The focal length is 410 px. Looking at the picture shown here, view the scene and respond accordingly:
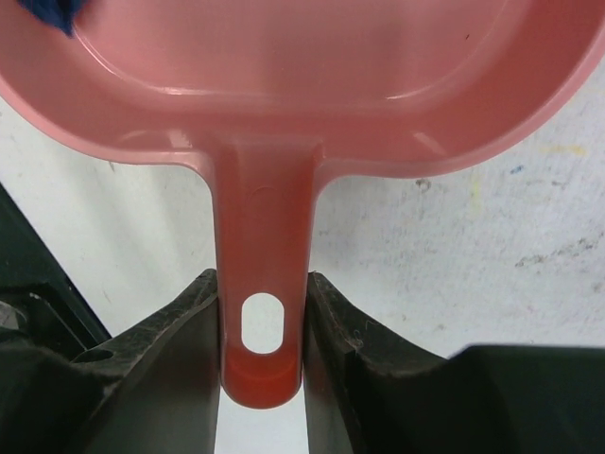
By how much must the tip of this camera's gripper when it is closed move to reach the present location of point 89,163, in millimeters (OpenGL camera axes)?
(-70, 44, -8)

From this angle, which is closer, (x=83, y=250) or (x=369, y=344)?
(x=369, y=344)

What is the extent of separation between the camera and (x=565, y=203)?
0.515 ft

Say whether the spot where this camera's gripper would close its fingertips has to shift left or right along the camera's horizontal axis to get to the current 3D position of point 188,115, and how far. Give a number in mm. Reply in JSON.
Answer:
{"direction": "left", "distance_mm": 18}

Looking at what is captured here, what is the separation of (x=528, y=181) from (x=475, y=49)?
0.188ft

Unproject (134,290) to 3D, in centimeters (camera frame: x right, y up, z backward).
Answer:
(-9.1, -3.5, -21.6)

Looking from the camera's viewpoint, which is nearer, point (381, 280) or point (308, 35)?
point (308, 35)

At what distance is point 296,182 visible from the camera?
10.7cm

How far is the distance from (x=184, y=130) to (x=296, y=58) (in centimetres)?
3.9

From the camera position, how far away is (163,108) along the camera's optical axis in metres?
0.12

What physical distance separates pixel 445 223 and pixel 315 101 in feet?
0.25

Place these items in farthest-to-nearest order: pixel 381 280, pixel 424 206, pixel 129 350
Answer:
1. pixel 381 280
2. pixel 424 206
3. pixel 129 350

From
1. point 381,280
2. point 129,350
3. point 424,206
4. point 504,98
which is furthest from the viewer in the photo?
point 381,280

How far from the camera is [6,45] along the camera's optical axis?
92 mm

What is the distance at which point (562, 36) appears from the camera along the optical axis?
0.305 ft

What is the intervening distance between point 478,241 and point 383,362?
0.403 ft

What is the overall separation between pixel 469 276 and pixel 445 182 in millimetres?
57

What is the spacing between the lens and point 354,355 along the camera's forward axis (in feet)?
0.23

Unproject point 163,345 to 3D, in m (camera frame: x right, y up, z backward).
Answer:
(-0.026, -0.022, -0.075)

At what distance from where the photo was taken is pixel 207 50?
0.12m

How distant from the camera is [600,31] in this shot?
3.23 inches

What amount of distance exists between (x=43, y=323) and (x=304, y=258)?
0.715ft

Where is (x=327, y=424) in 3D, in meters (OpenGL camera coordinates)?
(0.005, -0.044, -0.091)

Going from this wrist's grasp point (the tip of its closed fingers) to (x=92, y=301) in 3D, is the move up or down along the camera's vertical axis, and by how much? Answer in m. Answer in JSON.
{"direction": "down", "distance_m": 0.025}

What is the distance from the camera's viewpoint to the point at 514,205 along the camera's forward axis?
0.16m

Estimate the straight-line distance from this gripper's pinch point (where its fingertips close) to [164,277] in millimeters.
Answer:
81
